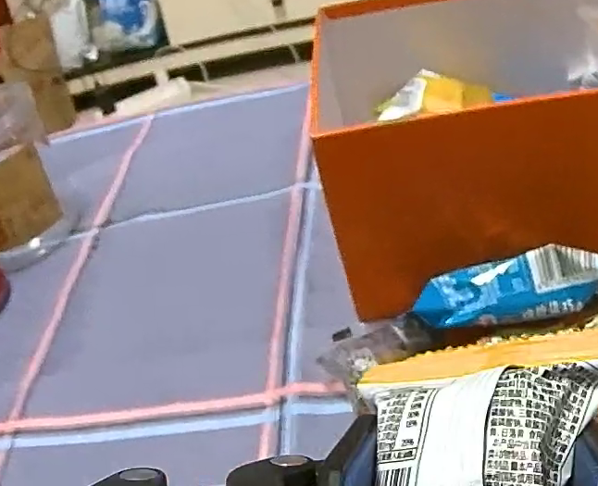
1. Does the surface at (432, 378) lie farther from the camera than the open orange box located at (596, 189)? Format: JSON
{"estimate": false}
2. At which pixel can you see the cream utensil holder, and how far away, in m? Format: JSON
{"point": null, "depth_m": null}
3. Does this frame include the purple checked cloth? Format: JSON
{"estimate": true}
